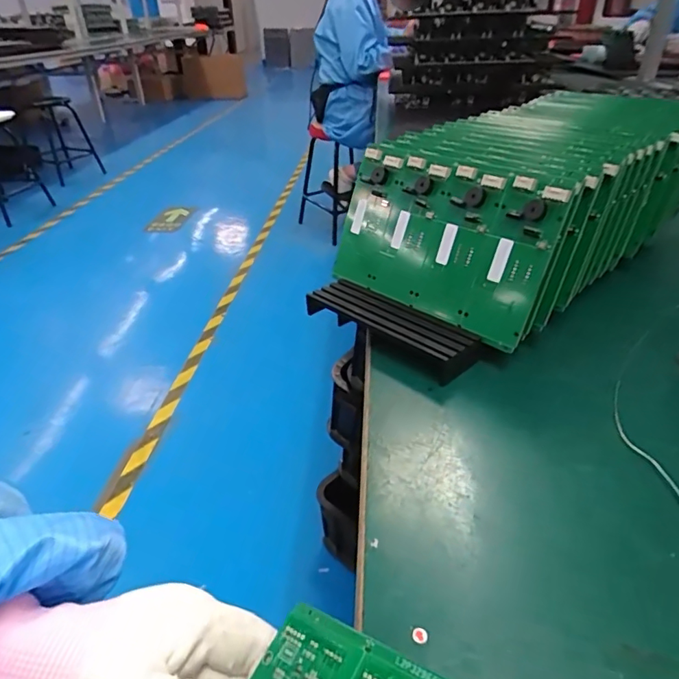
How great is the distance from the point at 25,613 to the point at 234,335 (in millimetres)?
2417

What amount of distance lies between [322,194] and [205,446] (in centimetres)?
137.3

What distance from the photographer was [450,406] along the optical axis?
13.37 inches

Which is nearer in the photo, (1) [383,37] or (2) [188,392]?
(1) [383,37]

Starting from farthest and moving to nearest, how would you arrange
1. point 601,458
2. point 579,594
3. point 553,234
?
1. point 553,234
2. point 601,458
3. point 579,594

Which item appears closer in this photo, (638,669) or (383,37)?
(638,669)

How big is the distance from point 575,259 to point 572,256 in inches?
0.44

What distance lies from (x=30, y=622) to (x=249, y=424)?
7.704 feet

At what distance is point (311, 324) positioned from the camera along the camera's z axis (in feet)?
7.897

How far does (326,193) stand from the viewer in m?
2.469

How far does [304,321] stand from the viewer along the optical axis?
95.20 inches

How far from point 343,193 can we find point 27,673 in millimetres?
2367

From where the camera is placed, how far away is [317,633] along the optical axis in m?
0.219

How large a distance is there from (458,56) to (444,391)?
1.073m

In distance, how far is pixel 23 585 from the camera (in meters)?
0.206

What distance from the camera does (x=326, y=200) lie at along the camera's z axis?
2.492 meters

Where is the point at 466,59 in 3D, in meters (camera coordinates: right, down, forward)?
(0.289, -0.636, 1.155)

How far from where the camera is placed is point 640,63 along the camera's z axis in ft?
6.691

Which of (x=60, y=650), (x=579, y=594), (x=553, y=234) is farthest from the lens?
(x=553, y=234)

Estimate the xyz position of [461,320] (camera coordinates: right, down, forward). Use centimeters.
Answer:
(9.0, -1.4, 37.5)

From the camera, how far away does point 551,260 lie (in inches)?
13.32

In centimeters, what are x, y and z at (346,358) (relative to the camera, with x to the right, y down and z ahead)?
(1.2, 3.2, 86.0)

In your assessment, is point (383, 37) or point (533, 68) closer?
point (533, 68)
